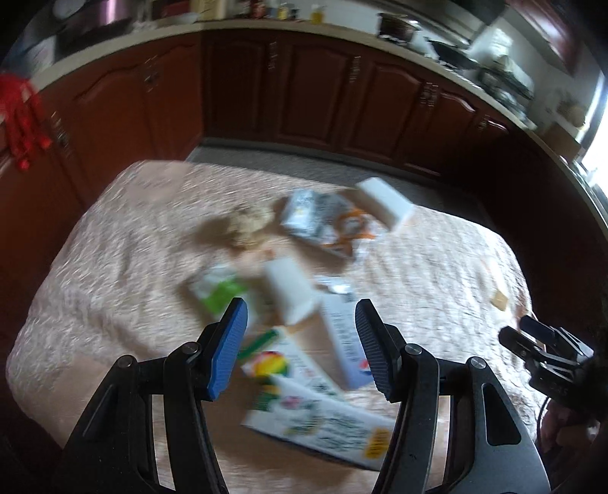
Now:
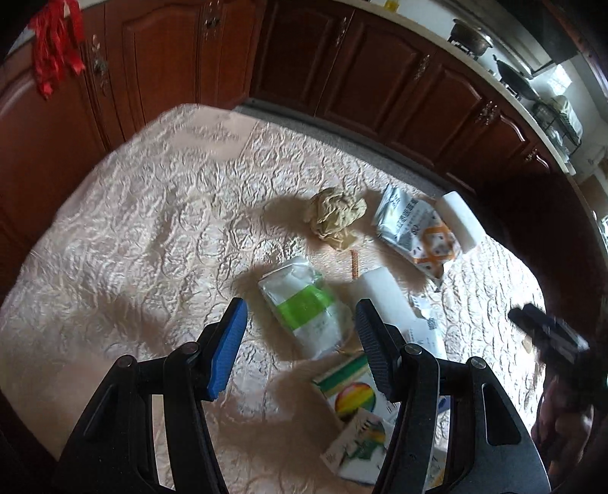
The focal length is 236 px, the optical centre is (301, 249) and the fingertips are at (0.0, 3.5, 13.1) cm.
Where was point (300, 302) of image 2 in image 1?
[220, 295]
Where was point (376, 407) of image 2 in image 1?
[290, 372]
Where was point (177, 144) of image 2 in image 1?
[130, 197]
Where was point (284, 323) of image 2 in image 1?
[207, 311]
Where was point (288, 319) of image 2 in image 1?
[211, 308]
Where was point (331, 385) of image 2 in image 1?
[246, 355]
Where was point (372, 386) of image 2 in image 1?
[283, 354]
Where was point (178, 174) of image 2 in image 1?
[133, 220]
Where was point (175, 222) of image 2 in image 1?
[133, 255]
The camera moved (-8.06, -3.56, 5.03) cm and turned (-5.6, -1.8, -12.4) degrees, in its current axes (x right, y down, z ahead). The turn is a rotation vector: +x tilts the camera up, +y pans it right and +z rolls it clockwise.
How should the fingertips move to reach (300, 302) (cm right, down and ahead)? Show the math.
Same point in image 1: (220, 295)
Lens distortion: too large to triangulate
Depth ≈ 17.6 cm
Right of the camera = (x - centre x) * depth / focal length = (300 - 301) * 17.6 / 236 = -0.1 cm
Down from the camera = (y - centre y) * depth / focal length = (302 - 249) * 17.6 / 236 = 4.0 cm
Offset = (right, down, depth) - fingertips = (-0.1, 4.0, 17.6) - (0.0, 3.5, 13.1) = (-0.1, 0.5, 4.5) cm
Is that point where the fingertips would close? no
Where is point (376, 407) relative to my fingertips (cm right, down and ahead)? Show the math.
Same point in image 1: (290, 372)
Lens distortion: too large to triangulate
Depth ≈ 14.4 cm
Right of the camera ≈ 5.8 cm
Down from the camera ≈ 12.2 cm
Offset = (right, down, depth) - fingertips = (5.8, 12.2, 14.4) - (0.0, 3.5, 13.1) = (5.8, 8.7, 1.3) cm
Is that point where the fingertips would close? no
